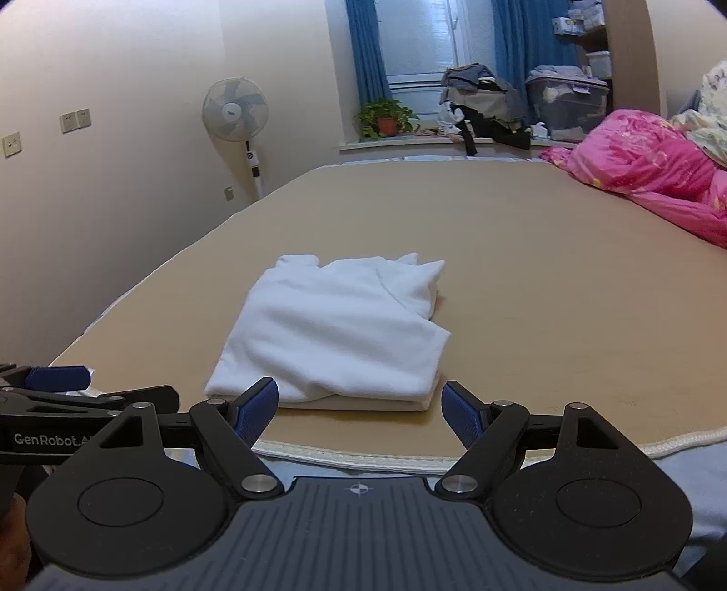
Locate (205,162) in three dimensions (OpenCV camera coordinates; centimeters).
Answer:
(-123.6, -110.7, 222.4)

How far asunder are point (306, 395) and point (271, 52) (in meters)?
2.823

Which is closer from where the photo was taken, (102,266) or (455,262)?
(455,262)

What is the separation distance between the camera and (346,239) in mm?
739

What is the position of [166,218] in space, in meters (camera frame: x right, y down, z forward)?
(-1.367, -0.607, 1.970)

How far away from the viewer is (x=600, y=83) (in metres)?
1.610

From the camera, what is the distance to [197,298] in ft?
1.889

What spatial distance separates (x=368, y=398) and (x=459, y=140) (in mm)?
2310

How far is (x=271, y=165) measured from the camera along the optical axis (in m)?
2.566

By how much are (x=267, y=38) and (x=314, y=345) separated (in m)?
2.833

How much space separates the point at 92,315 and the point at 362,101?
273.5cm

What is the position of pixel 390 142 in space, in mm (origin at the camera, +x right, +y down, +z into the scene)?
(164, -1231, 2342)

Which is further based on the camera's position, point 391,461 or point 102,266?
point 102,266

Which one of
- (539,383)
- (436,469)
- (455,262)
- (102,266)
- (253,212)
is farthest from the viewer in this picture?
(102,266)

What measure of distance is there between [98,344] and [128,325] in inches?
2.92

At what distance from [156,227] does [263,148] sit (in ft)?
3.642

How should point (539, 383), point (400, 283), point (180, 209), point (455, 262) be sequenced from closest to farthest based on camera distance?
point (539, 383), point (400, 283), point (455, 262), point (180, 209)

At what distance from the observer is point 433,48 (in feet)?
8.044

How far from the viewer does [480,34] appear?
7.403ft

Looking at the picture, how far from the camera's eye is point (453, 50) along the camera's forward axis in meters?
2.415

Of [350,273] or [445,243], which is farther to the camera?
[445,243]

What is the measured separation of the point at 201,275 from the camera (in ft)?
2.217

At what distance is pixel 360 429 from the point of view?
12.18 inches
